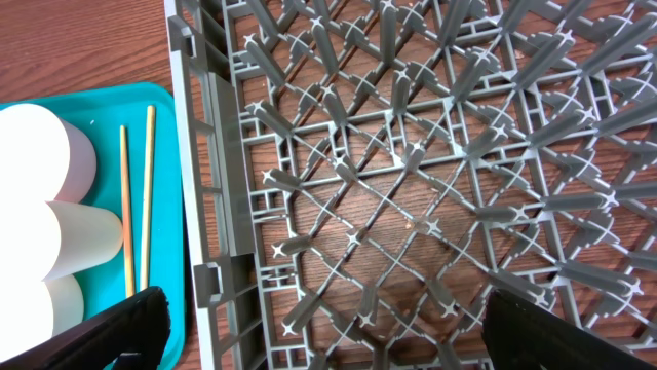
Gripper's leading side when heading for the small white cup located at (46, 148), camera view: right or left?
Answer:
left
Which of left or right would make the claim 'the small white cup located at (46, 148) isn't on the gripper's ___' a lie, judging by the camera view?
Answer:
left
